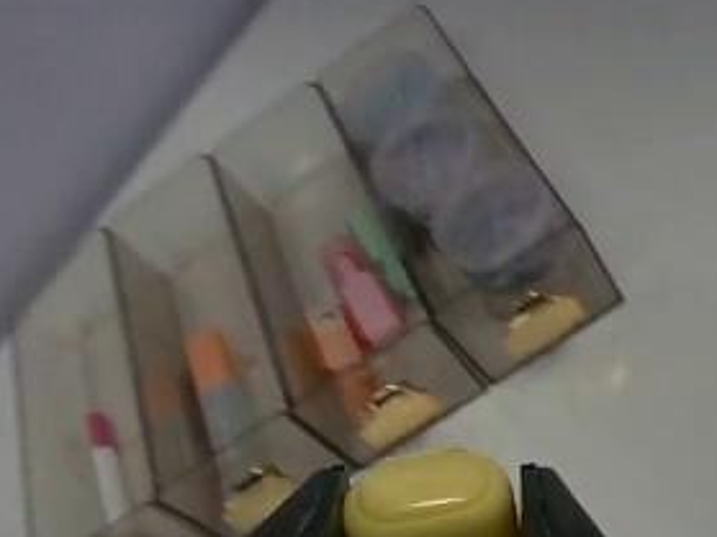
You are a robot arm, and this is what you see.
[request] Could you check which is nearer to the camera, point [44, 11] or point [533, 381]?
[reply] point [533, 381]
[request] What is the distance between the camera and point [6, 440]? (Unit: meters) Number only.
[reply] 0.682
[request] Depth-wise, which is further back, point [492, 525] or point [412, 235]?
[reply] point [412, 235]
[request] how far between point [6, 440] and point [533, 381]
(Unit: meters) Number only.
[reply] 0.374
[request] Does point [379, 363] fall at a range of less than 0.31 meters from the camera?
[reply] no
[request] Under 0.9 meters from the camera, point [173, 307]?
[reply] yes
